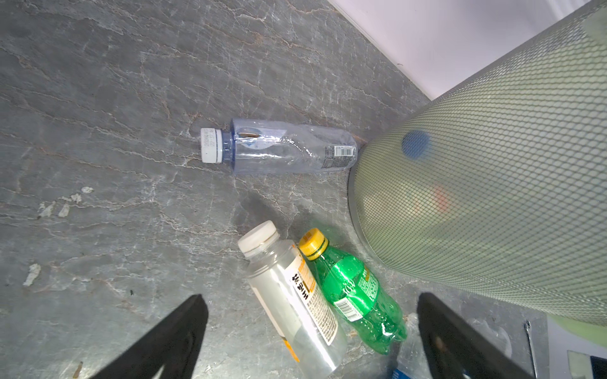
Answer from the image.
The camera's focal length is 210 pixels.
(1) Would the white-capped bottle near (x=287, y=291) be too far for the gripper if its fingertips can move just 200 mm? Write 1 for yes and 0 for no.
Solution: 0
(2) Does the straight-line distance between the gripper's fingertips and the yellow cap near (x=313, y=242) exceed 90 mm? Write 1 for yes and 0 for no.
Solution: 1
